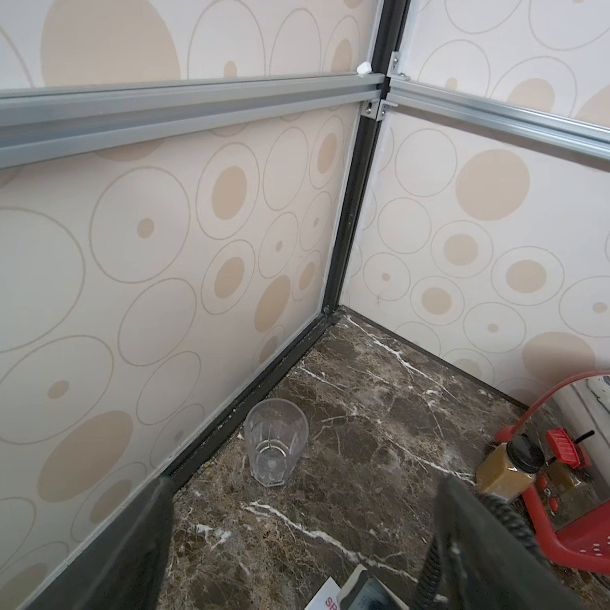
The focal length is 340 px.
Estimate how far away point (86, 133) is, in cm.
21.7
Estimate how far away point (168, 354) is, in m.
0.42
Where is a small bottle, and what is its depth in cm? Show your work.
Position in the image: (507, 471)
Opposite edges: (487, 494), (534, 443)
Apparent span = √((534 − 487)² + (494 − 443)²) = 69 px
Physical span ≈ 9.7 cm
Depth = focal length × physical span ÷ apparent span = 340 × 9.7 ÷ 69 = 47.8 cm
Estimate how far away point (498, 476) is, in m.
0.47
